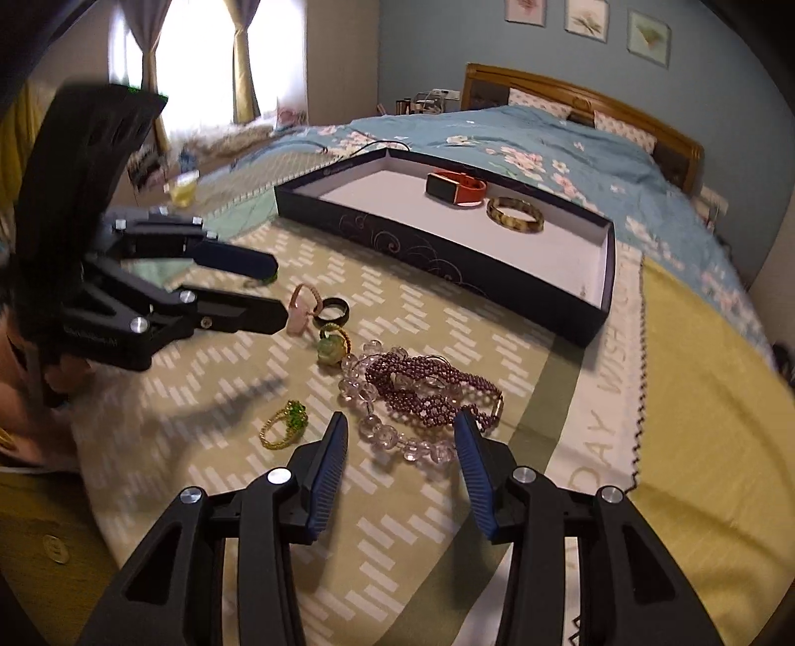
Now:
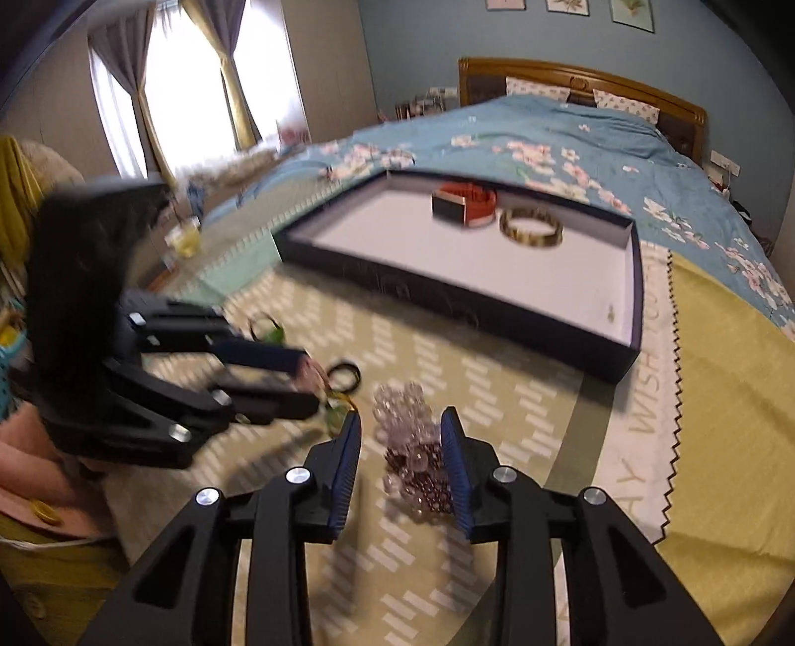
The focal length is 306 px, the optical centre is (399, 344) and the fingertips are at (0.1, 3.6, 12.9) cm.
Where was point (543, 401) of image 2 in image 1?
[518, 351]
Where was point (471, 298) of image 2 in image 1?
[458, 255]
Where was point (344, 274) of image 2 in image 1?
[340, 228]
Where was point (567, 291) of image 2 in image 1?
[544, 268]
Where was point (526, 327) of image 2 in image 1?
[507, 285]
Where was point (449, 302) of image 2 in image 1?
[437, 259]
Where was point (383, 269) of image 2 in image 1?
[379, 223]
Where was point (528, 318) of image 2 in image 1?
[509, 276]
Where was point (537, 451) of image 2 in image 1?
[512, 391]
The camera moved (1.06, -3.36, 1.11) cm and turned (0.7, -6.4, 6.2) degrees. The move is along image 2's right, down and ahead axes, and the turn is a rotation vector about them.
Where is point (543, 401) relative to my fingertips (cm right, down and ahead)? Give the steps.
In image 1: (518, 351)
Lens distortion: too large to triangulate
Depth ~ 14.9 cm
Right of the camera ~ 7.7 cm
Down from the camera ~ 3.1 cm
From the fingertips = (right, down, depth) - fingertips = (7.7, 3.1, 14.9) - (0.1, 3.6, 12.9) = (7.6, -0.5, 2.0) cm
Between the fingers? no
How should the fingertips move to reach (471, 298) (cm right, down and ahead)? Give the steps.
In image 1: (458, 255)
Lens distortion: too large to triangulate
Depth ~ 17.2 cm
Right of the camera ~ 4.2 cm
Down from the camera ~ -2.6 cm
From the fingertips = (right, down, depth) - fingertips = (4.2, -2.6, 17.2) - (0.1, 3.6, 12.9) = (4.1, -6.2, 4.3) cm
Between the fingers? no
